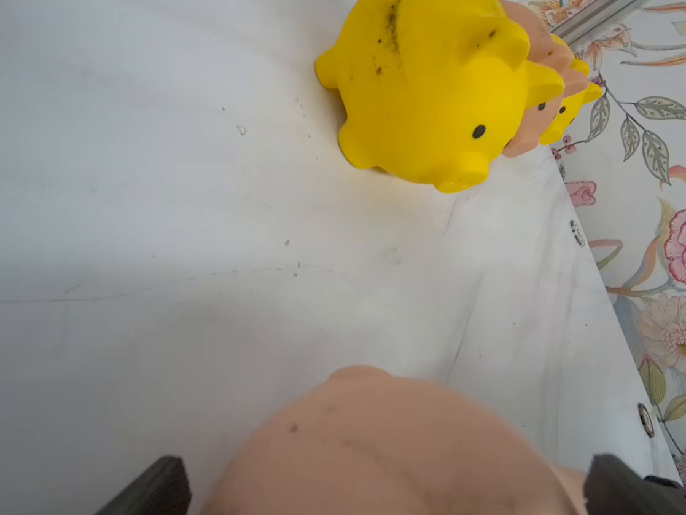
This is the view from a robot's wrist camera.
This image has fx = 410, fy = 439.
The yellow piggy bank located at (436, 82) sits 0.156 meters from the gripper's fingertips.
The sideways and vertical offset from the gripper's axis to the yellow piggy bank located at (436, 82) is 0.022 meters right and 0.066 meters up.
